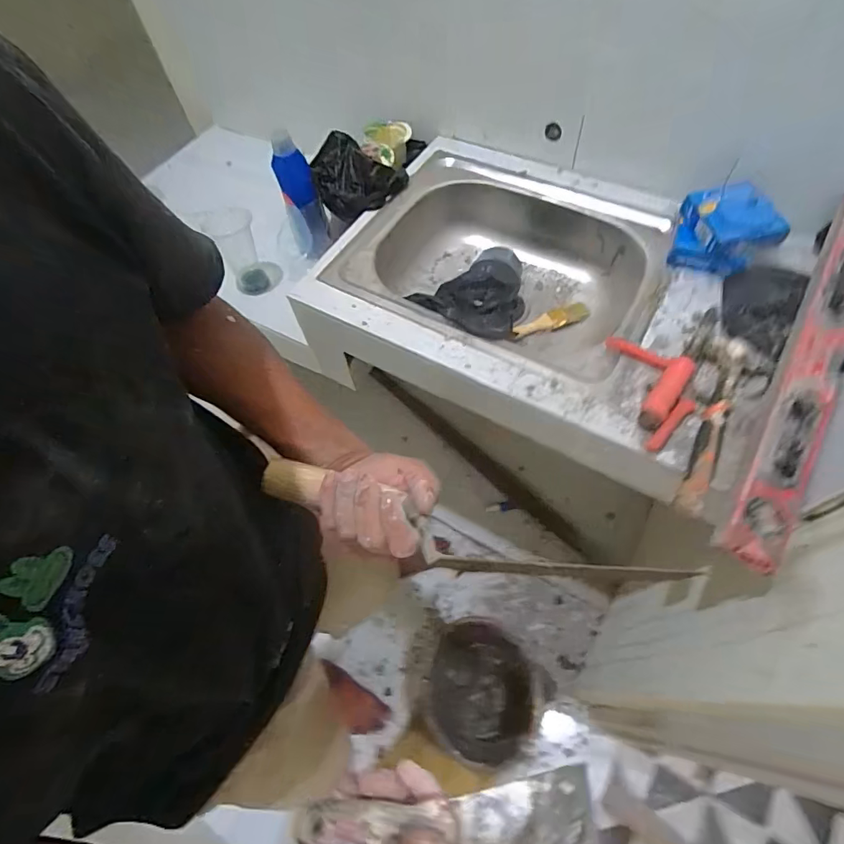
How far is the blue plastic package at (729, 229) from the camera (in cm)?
71.7
